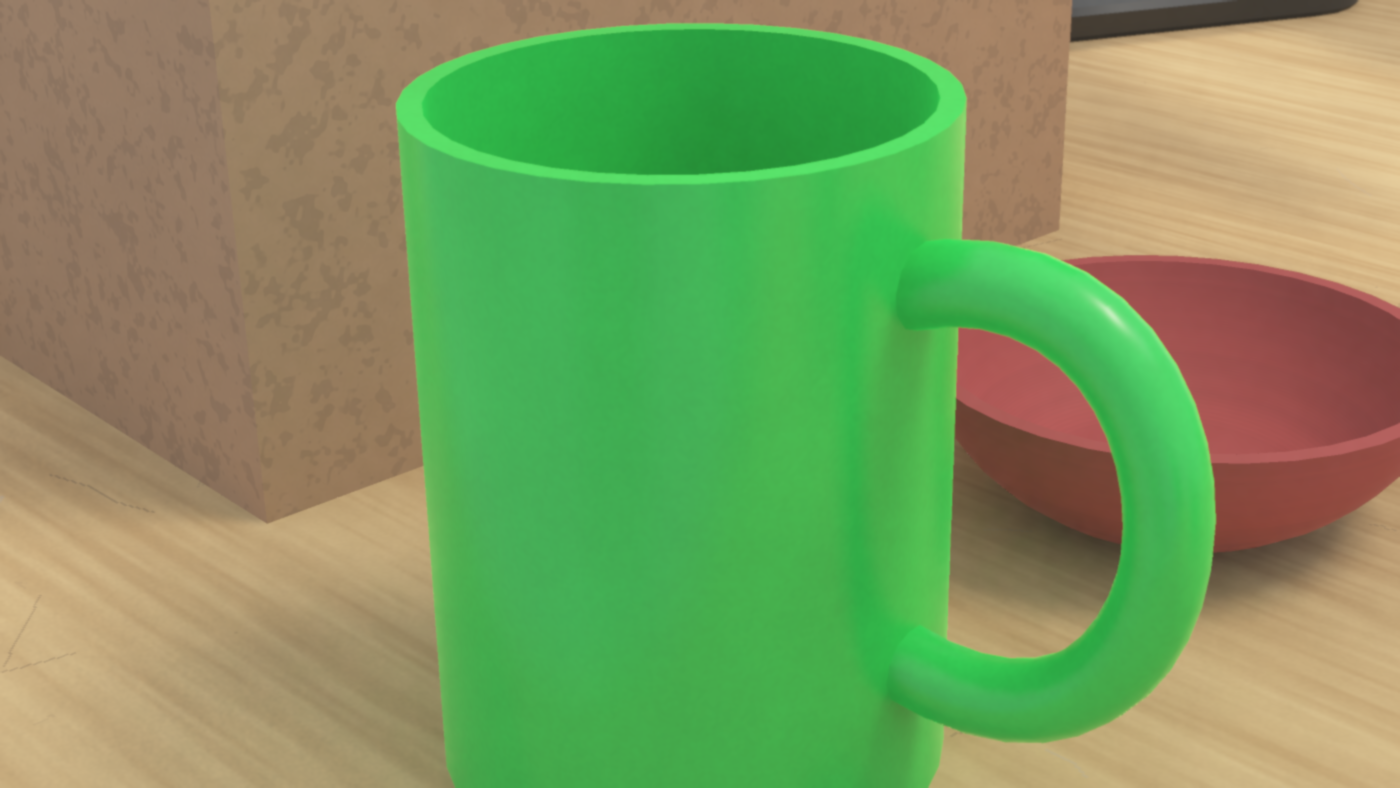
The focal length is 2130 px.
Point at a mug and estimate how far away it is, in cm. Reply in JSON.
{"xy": [743, 417], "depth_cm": 23.2}
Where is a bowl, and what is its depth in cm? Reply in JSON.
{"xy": [1242, 382], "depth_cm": 36.6}
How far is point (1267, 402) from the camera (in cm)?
36.2
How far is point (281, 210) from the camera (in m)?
0.328
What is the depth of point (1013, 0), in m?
0.432
